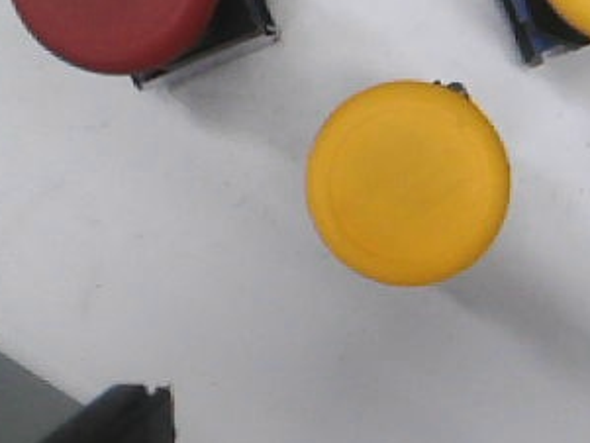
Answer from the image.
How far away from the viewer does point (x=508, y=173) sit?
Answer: about 17.6 centimeters
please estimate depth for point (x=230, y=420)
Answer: about 26.0 centimeters
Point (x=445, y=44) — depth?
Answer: about 24.6 centimeters
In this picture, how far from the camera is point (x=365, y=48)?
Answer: about 24.8 centimeters
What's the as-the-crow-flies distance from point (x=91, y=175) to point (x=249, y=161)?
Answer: about 4.1 centimeters
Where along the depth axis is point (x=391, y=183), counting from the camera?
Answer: about 17.6 centimeters
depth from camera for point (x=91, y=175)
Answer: about 25.9 centimeters
